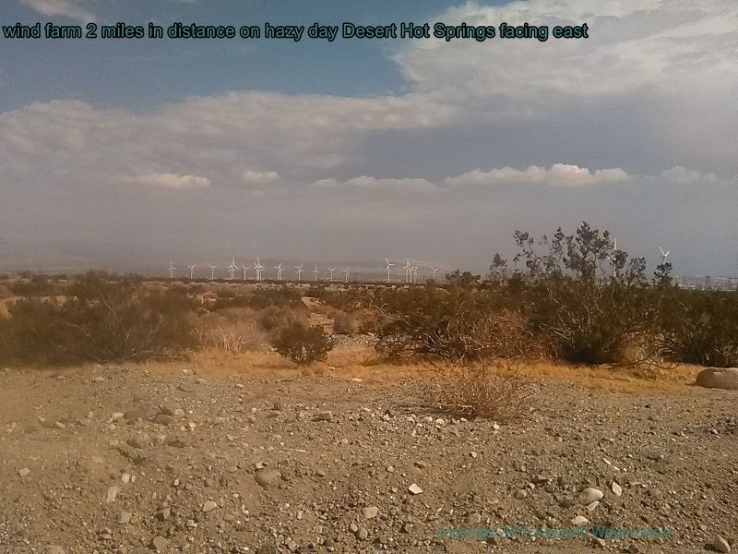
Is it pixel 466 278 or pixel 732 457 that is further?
pixel 466 278

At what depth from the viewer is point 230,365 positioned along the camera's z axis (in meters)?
16.5

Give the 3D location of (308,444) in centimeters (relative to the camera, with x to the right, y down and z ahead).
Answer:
(-78, 215, 847)

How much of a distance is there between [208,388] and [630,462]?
690 centimetres

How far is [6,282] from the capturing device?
27.9 meters

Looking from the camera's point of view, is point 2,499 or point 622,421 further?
point 622,421

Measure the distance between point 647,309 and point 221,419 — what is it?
16.4m

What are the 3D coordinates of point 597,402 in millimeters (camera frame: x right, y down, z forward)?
(4341, 2376, 12547)

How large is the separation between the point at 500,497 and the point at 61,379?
8581 mm

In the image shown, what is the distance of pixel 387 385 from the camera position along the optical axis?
45.1 feet

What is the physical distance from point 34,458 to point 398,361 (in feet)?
42.8

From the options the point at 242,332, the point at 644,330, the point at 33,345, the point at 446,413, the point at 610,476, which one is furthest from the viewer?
the point at 242,332

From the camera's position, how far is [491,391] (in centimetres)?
1024

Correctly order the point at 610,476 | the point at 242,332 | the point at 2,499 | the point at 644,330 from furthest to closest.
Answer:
the point at 242,332, the point at 644,330, the point at 610,476, the point at 2,499

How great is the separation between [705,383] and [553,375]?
3.75 meters

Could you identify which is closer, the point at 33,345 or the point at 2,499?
the point at 2,499

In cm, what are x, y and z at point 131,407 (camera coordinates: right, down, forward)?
(-337, 185, 936)

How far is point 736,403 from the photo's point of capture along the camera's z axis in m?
13.2

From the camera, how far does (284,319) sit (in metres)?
30.6

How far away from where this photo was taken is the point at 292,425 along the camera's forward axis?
30.6 ft

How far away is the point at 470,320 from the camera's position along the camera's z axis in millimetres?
19438

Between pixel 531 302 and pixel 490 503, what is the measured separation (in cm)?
1642

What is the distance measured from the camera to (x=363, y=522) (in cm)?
668
